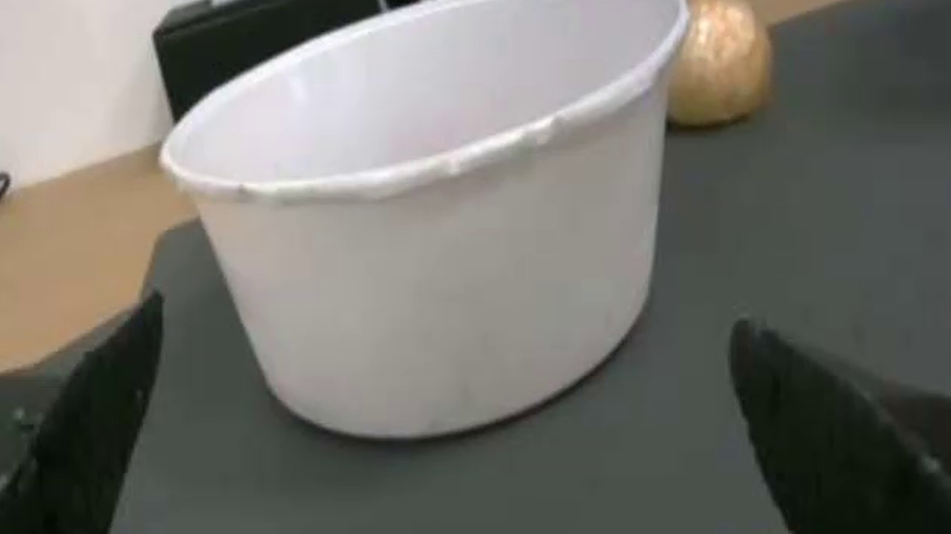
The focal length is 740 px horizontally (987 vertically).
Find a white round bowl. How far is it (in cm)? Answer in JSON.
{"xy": [448, 201], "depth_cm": 23.3}
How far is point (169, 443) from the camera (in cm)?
33.3
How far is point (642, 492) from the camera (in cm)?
24.2
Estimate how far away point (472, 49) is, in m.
0.415
